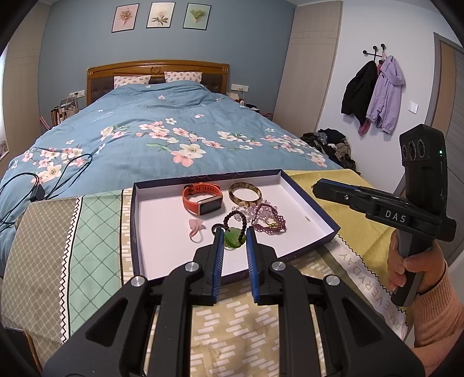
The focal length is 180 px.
### A time-of-flight sensor at the camera times light round trips. Which gives the shorter round trip: the orange watch at (202, 207) or the green pendant at (231, 236)?
[A] the orange watch
[B] the green pendant
[B] the green pendant

### Say someone nudges the patchwork cloth at (87, 250) straight toward the middle of the picture. Would it slide right or left?
[A] right
[B] left
[A] right

### Moving straight from the camera at a steady speed, which of the orange watch at (202, 207) or the green pendant at (231, 236) would be reached later?
[A] the green pendant
[B] the orange watch
[B] the orange watch

